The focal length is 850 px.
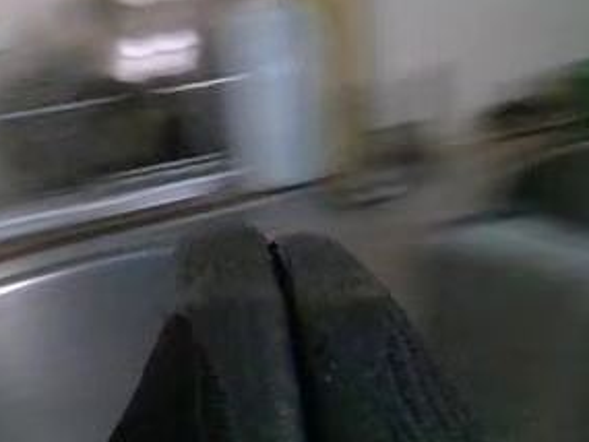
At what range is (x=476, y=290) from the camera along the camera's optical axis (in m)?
0.403

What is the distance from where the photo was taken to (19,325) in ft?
1.417

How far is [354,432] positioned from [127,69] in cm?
43.3

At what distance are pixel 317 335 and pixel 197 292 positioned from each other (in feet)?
0.039

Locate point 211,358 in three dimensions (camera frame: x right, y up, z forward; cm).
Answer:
(-0.7, -1.1, 6.7)

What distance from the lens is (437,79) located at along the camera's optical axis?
677 millimetres

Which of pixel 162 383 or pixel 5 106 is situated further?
pixel 5 106

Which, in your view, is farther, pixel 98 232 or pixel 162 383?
pixel 98 232

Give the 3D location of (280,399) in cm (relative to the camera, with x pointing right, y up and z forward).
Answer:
(-0.1, -1.4, 6.5)

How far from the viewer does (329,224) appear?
1.595ft

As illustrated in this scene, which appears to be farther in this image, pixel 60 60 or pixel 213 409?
pixel 60 60

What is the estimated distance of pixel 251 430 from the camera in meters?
0.062

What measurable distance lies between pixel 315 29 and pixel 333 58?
26 mm

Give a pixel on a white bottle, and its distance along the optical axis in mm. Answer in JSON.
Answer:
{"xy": [277, 106], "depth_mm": 533}

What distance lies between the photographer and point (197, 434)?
0.062m

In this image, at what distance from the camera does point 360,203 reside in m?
0.517

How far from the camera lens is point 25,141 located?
1.530 feet

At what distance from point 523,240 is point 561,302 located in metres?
0.053
